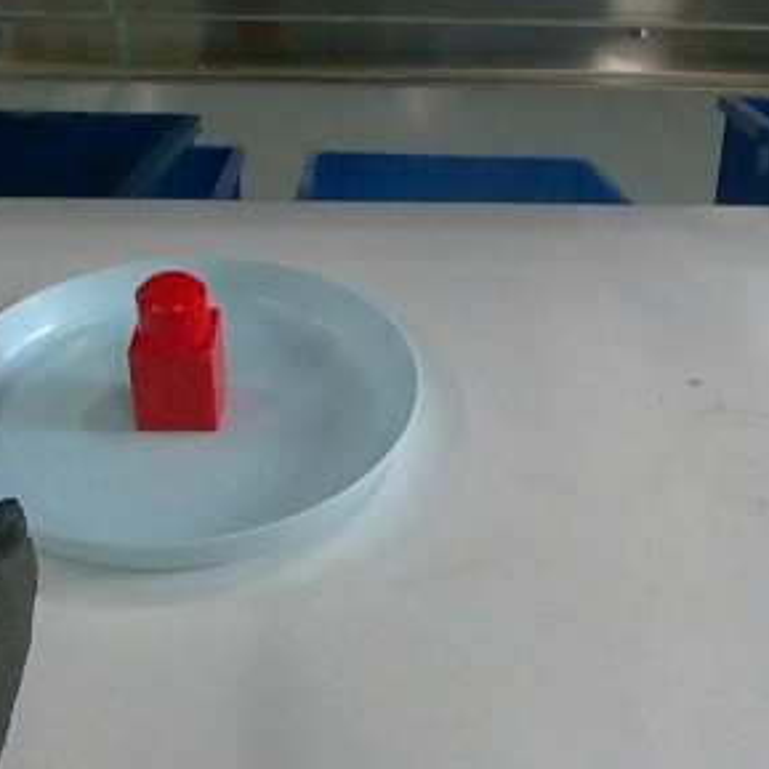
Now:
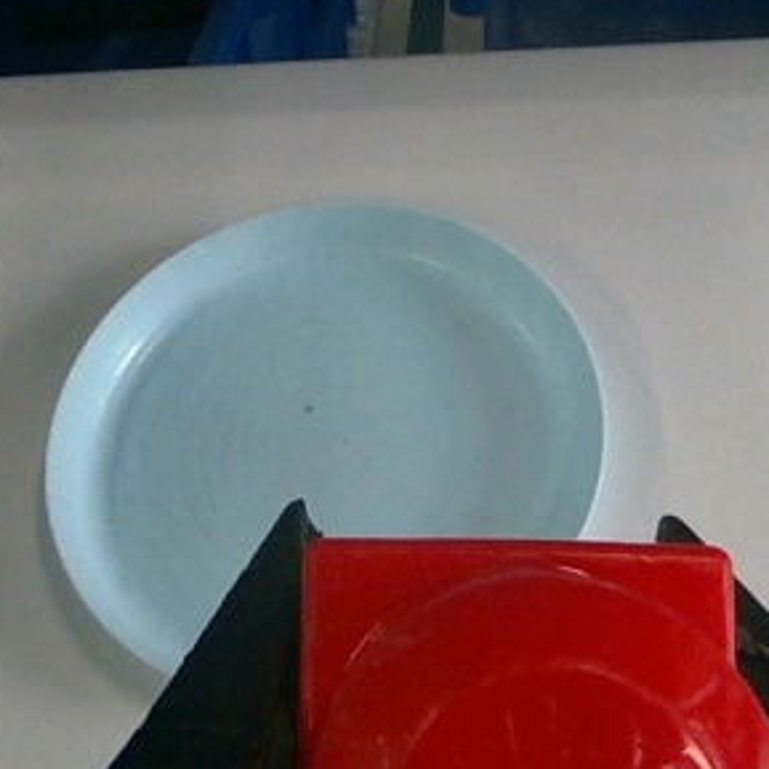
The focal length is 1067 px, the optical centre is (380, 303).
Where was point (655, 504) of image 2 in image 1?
[461, 456]
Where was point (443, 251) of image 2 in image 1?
[292, 295]
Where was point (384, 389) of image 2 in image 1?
[236, 379]
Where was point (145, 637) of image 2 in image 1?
hidden
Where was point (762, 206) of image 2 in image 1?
[548, 290]
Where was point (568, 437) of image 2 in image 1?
[388, 403]
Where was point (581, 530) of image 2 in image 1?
[396, 447]
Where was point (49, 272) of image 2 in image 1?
out of view
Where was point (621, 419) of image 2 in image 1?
[433, 402]
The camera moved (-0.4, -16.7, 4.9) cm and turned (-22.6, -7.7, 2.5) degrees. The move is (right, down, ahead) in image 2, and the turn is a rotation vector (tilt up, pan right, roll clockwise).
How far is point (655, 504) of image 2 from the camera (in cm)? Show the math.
Match in image 1: (461, 456)
Lens distortion: small
With the camera's turn undone = (461, 456) rotated by (22.6, 7.7, -2.5) degrees = (610, 19)
Disparity in y = 19 - 504 = -485 px
Pixels from centre = 19 - 303 = -284 px
Depth = (focal length · move down - pixels from centre · move ahead) / disparity = (1067 · (-16.7) - (-284) · 4.9) / (-485) = (-17818.9 - (-1391.6)) / (-485) = -16427.3 / (-485) = 33.9 cm
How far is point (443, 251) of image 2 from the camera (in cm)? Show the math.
Match in image 1: (292, 295)
Lens distortion: small
With the camera's turn undone = (292, 295) rotated by (22.6, 7.7, -2.5) degrees = (426, -150)
Disparity in y = -150 - 251 = -401 px
Pixels from centre = -150 - 303 = -453 px
Depth = (focal length · move down - pixels from centre · move ahead) / disparity = (1067 · (-16.7) - (-453) · 4.9) / (-401) = (-17818.9 - (-2219.7)) / (-401) = -15599.2 / (-401) = 38.9 cm
